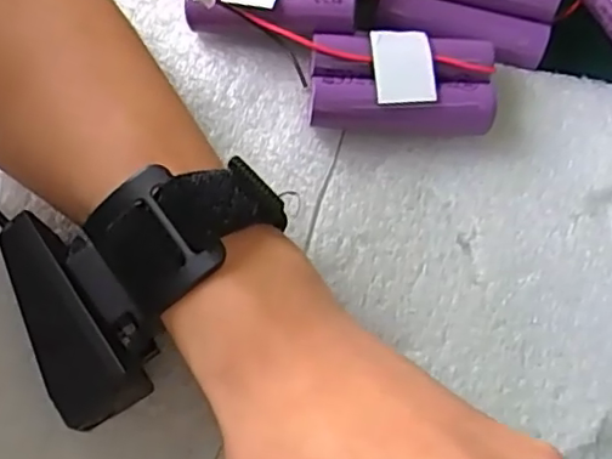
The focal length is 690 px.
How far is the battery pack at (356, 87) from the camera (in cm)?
25.6
